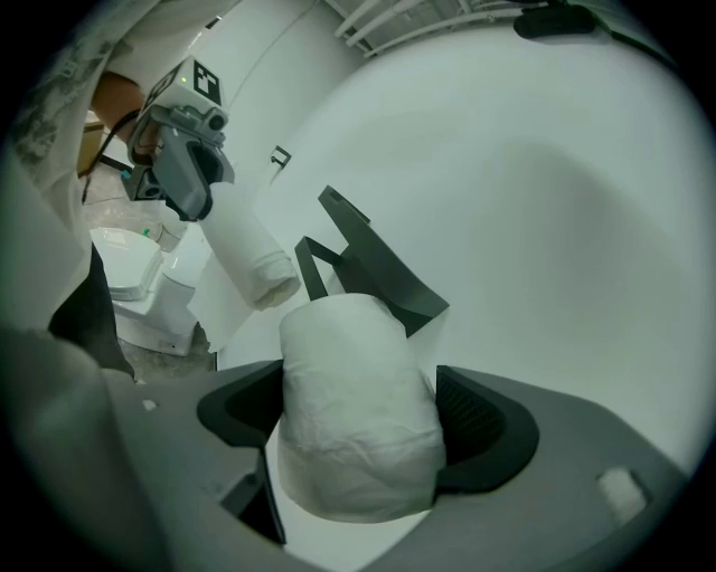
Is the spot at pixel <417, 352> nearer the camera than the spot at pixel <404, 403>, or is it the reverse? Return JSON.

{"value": "spot at pixel <404, 403>"}

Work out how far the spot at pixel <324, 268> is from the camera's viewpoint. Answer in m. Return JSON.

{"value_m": 0.286}

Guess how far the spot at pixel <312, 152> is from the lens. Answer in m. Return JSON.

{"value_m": 0.579}

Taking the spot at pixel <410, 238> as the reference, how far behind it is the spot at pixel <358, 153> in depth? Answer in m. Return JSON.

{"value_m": 0.142}

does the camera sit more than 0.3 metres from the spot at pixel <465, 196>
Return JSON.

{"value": false}

